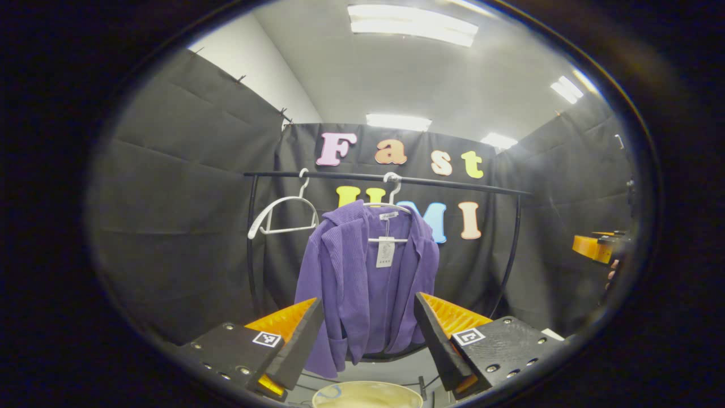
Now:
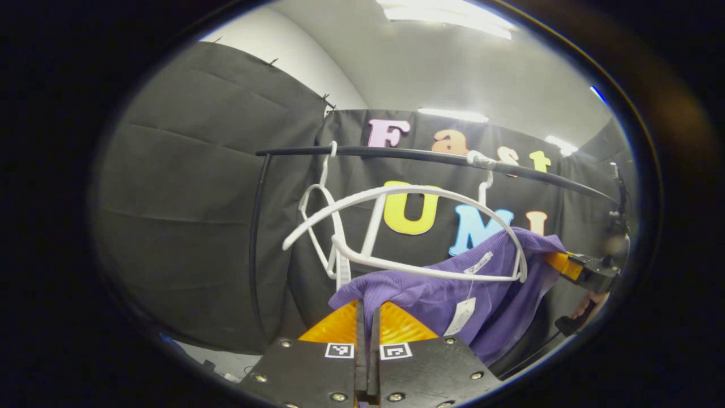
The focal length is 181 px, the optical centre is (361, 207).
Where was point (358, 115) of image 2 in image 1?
[312, 128]
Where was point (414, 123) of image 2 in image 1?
[361, 135]
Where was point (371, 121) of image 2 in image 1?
[324, 134]
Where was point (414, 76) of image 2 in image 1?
[364, 86]
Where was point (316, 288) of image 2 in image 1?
[290, 279]
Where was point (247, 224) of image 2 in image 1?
[228, 230]
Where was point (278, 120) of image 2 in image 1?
[245, 136]
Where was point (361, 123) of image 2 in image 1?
[315, 136]
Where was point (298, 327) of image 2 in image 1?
hidden
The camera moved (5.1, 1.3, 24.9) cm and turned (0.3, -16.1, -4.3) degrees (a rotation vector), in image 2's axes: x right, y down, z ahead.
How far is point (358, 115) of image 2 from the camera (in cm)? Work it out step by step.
Match in image 1: (312, 128)
Lens distortion: too large to triangulate
Estimated depth ≈ 122.2 cm
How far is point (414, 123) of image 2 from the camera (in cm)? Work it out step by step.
Match in image 1: (361, 135)
Lens distortion: too large to triangulate
Estimated depth ≈ 108.3 cm
